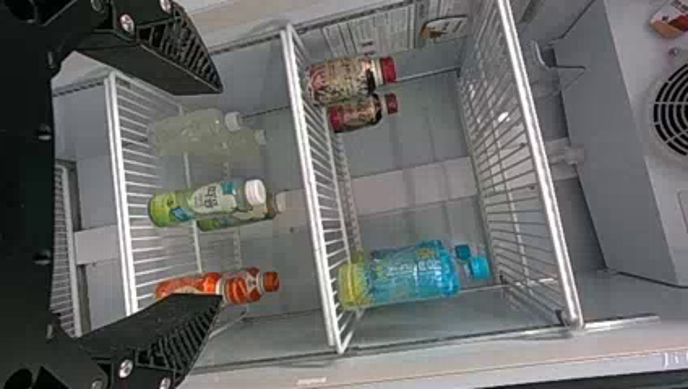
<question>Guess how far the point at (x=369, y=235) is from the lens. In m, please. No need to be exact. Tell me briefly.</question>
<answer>0.79m.</answer>
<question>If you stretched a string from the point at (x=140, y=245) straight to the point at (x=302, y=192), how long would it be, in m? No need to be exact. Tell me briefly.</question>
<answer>0.35m</answer>
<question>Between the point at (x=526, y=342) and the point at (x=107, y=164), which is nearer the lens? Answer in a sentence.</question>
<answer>The point at (x=526, y=342) sits closer.</answer>
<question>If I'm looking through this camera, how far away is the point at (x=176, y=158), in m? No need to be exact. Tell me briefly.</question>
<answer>About 0.68m.</answer>
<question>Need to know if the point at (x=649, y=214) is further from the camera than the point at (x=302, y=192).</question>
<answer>No</answer>
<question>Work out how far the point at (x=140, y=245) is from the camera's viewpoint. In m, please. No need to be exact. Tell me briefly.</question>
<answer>Maybe 0.56m.</answer>
